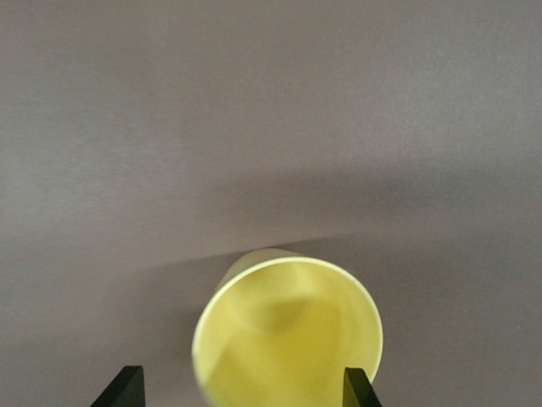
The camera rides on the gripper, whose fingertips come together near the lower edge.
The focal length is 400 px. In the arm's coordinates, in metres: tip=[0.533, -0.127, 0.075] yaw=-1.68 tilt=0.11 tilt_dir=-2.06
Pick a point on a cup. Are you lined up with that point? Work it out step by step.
Cup: at (289, 344)
Spot straight below the gripper: (242, 395)
Error right in the image ≈ 0.028 m
Error up in the image ≈ -0.001 m
Image right, in the arm's axes = (cos(yaw), sin(yaw)) = (cos(-1.68), sin(-1.68)) = (-0.109, -0.994)
Image up, in the arm's axes = (-sin(yaw), cos(yaw)) = (0.994, -0.109)
Move = error right * image right + error up * image up = 0.028 * (-0.109, -0.994) + (-0.001) * (0.994, -0.109) = (-0.004, -0.028) m
Target = tip + move = (0.533, -0.127) + (-0.004, -0.028) = (0.529, -0.155) m
Length of the move = sqrt((-0.004)^2 + (-0.028)^2) = 0.028 m
Lined up (within 0.02 m)? 0.028 >= 0.02, so no
